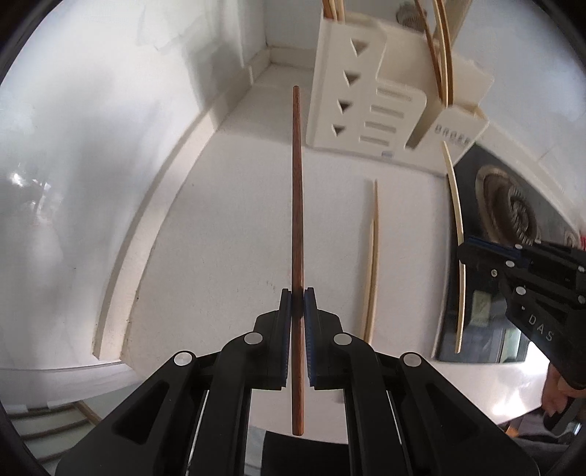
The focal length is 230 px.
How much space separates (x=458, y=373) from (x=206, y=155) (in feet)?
1.346

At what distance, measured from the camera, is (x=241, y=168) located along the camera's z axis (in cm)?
24.6

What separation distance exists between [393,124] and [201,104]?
21.4 cm

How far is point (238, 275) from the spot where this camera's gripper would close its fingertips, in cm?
9.8

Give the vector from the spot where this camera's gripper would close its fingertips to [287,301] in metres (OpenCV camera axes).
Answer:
(-0.005, -0.005, -0.020)

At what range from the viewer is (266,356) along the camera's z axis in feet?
0.235

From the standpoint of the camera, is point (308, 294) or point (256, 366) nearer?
point (256, 366)

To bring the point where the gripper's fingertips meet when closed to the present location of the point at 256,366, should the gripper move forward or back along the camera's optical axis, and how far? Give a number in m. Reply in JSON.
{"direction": "back", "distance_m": 0.063}

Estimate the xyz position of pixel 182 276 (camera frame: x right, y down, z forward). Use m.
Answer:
(-0.118, 0.034, 0.206)

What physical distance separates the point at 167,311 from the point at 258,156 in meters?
0.203

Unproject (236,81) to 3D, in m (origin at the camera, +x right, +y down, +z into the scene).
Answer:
(-0.087, -0.227, 0.247)

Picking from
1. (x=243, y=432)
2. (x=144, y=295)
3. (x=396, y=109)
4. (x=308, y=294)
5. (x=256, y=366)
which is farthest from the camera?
(x=144, y=295)

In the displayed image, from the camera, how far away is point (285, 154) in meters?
0.254

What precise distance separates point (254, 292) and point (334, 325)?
132mm

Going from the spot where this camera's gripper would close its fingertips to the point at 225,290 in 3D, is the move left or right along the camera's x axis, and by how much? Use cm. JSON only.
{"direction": "left", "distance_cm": 7.0}

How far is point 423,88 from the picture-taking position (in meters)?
0.172

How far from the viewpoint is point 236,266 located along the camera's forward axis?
212 millimetres

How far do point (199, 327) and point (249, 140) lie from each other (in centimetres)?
22.6

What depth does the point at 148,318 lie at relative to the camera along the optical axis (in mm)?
190

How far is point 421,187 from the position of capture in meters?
0.250

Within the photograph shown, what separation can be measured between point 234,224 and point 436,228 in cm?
23.4

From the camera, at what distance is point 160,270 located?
20.6 centimetres

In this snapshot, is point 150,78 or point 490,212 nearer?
point 150,78

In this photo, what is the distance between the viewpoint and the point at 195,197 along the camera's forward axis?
9.15 inches

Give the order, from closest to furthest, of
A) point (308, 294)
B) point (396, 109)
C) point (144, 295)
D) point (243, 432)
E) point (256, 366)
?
point (243, 432), point (256, 366), point (308, 294), point (396, 109), point (144, 295)

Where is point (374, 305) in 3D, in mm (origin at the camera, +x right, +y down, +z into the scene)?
(75, 62, 206)

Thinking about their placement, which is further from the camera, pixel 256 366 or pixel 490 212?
pixel 490 212
